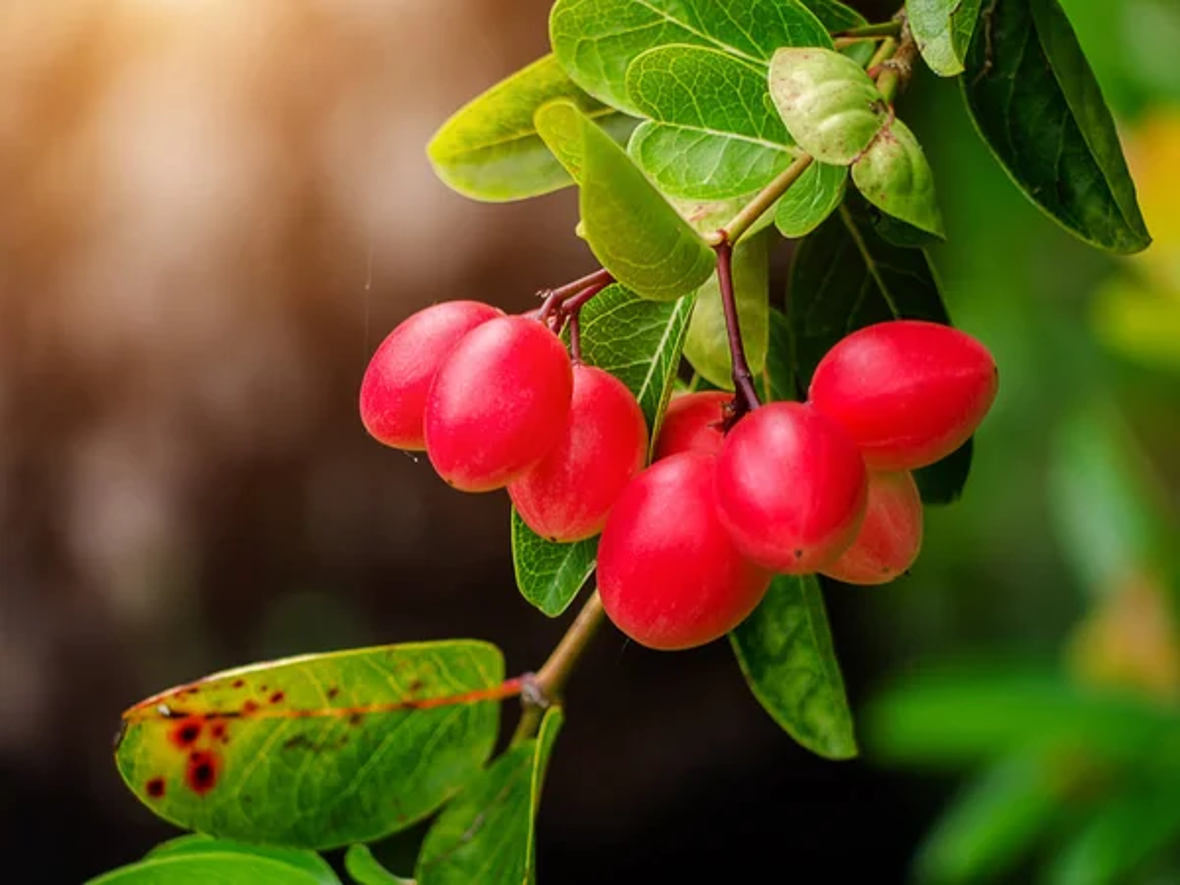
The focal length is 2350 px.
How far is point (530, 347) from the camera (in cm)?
23.2
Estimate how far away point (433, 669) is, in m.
0.29
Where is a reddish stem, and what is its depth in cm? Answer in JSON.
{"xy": [734, 335], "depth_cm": 23.8}
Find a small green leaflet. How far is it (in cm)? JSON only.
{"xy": [317, 744], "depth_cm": 28.0}
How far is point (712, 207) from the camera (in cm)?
25.9
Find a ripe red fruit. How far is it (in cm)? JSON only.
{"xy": [675, 559], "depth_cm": 23.0}
